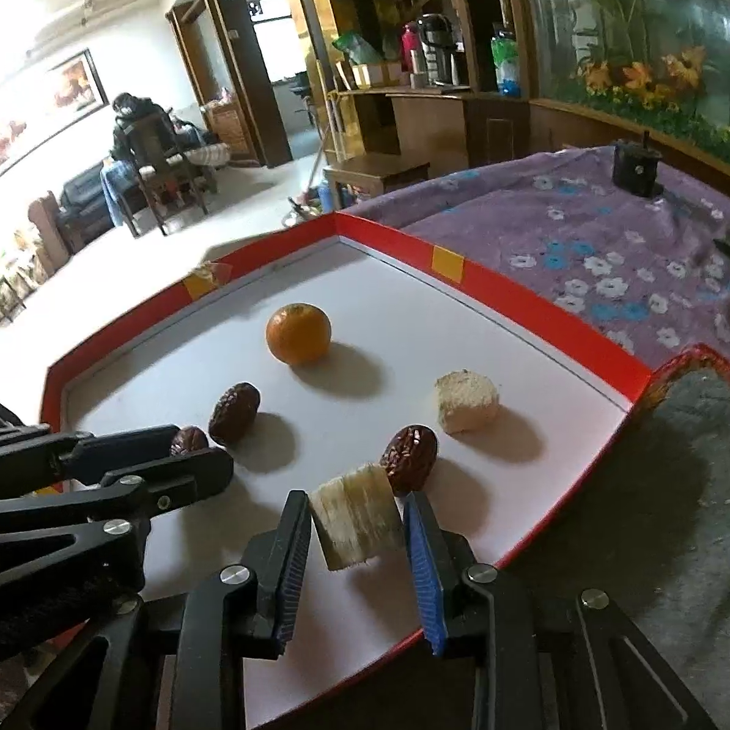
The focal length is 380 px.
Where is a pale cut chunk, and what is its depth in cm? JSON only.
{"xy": [468, 400], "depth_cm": 14.5}
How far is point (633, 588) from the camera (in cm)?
10.2
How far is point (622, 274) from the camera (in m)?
0.22
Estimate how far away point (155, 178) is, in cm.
216.4
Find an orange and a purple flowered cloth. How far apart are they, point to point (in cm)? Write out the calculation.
Orange: pixel (298, 331), depth: about 17.7 cm
Purple flowered cloth: pixel (637, 267), depth: about 21.8 cm
Offset in the image plane: about 26.2 cm
Depth offset = 21.8 - 17.7 = 4.1 cm
Distance = sqrt(offset in the image plane^2 + depth offset^2) = sqrt(26.2^2 + 4.1^2) = 26.5 cm
